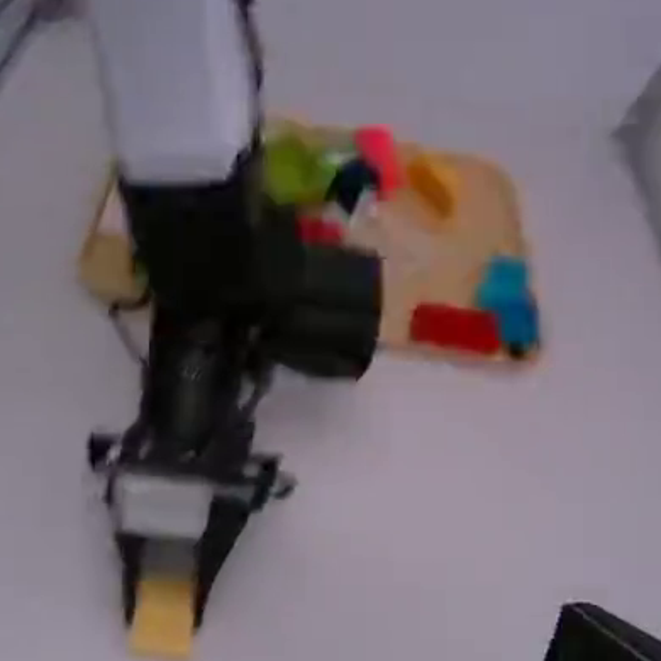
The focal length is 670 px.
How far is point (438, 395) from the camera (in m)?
0.50
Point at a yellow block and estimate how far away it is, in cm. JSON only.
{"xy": [160, 633], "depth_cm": 36.3}
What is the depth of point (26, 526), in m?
0.40
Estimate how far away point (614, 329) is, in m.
0.57
